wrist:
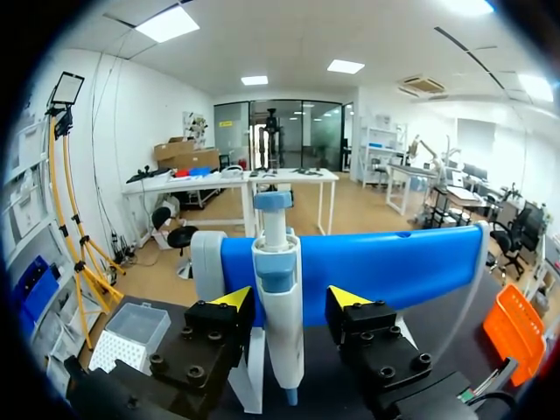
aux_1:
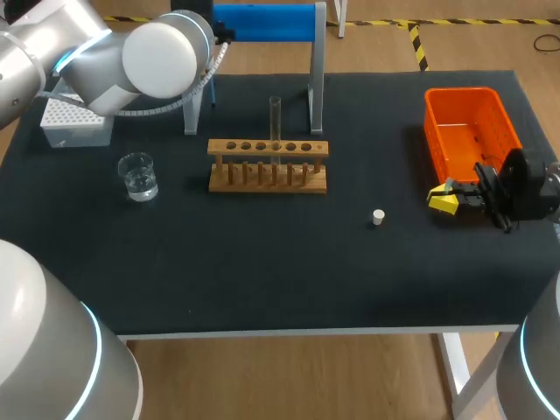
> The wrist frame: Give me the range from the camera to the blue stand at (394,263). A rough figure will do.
I'd say 118 mm.
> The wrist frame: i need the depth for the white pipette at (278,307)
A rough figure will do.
I'd say 87 mm.
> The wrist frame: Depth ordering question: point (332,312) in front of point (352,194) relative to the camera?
Yes.
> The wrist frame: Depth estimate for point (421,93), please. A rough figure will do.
Close to 2761 mm.
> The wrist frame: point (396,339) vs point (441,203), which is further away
Looks like point (441,203).
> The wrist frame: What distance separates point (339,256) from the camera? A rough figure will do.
Point (339,256) sits about 116 mm away.
